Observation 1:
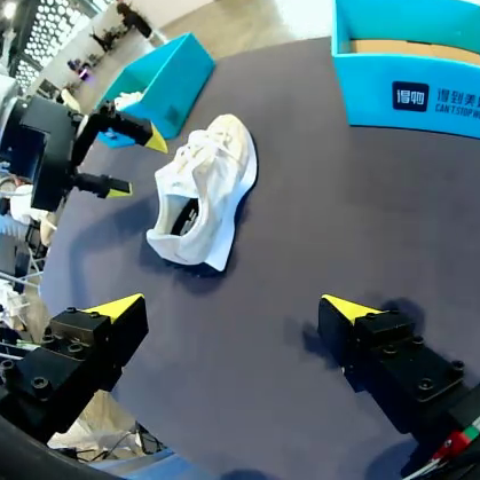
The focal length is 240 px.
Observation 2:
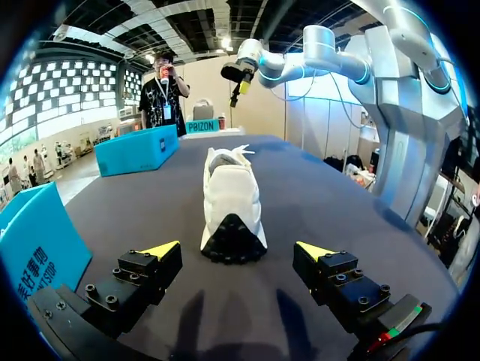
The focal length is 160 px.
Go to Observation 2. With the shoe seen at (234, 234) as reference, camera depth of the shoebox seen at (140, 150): farther.
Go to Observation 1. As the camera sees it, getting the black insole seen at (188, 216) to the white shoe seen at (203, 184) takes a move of 3.2 centimeters to the right, 4.3 centimeters up and 6.1 centimeters back.
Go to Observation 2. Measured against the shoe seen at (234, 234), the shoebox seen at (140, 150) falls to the left in the image.
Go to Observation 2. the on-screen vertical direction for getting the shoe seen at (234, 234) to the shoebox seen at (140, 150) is up
